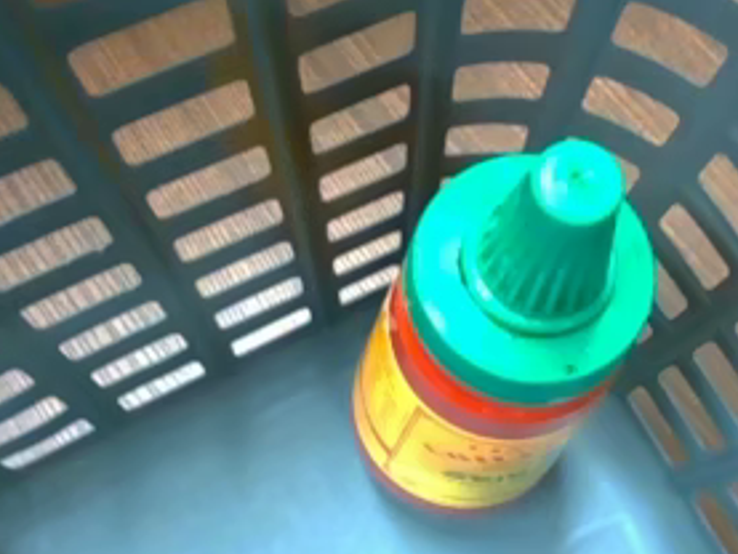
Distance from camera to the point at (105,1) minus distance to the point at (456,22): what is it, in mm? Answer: Approximately -41 millimetres.
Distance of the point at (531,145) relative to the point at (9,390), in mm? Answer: Approximately 141 millimetres.
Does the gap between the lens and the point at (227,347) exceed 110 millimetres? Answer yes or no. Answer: Yes.
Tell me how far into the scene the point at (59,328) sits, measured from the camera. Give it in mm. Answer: Approximately 203 millimetres.
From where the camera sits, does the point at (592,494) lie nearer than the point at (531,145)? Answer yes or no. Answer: No.
